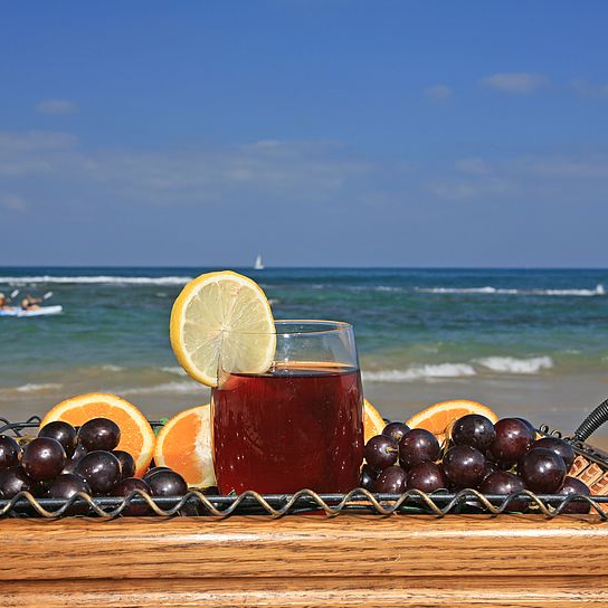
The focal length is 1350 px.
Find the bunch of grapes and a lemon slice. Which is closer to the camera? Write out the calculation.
Bunch of grapes: at (55, 465), depth ~ 67.7 cm
Lemon slice: at (221, 326), depth ~ 75.3 cm
Comparison: 67.7 < 75.3
Closer to the camera: bunch of grapes
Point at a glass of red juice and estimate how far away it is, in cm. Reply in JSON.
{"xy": [292, 416], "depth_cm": 69.2}
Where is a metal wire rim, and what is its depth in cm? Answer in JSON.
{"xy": [262, 505], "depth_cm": 63.7}
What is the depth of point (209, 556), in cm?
61.0
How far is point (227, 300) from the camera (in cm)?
74.8
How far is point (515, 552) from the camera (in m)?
0.61
